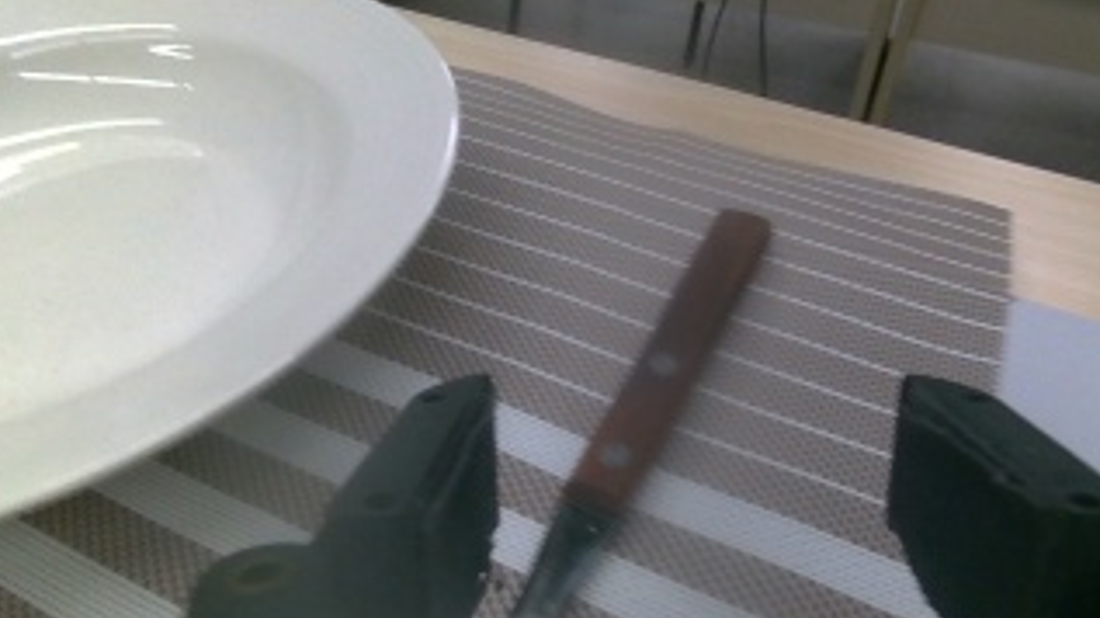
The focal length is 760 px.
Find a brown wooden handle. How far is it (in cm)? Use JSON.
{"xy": [636, 425], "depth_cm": 16.2}
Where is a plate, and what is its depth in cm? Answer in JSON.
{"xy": [175, 130], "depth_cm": 21.9}
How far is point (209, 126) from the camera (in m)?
0.217
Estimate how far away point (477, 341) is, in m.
0.183
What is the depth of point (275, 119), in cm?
21.2
